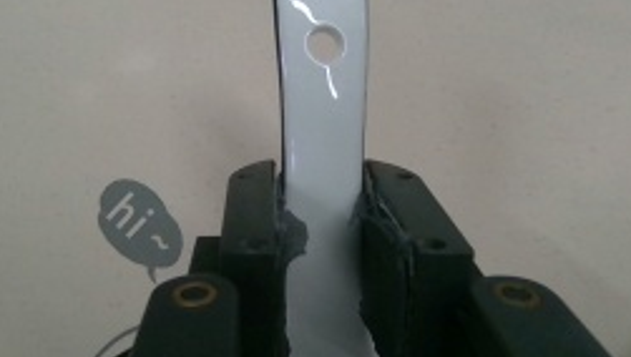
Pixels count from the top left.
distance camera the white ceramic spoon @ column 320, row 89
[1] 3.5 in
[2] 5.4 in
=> [1] 3.5 in
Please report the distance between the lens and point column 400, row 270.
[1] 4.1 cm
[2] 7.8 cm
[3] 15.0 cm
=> [2] 7.8 cm
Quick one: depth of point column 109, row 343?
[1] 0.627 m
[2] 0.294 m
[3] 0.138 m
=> [3] 0.138 m
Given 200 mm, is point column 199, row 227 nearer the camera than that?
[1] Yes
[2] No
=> [1] Yes
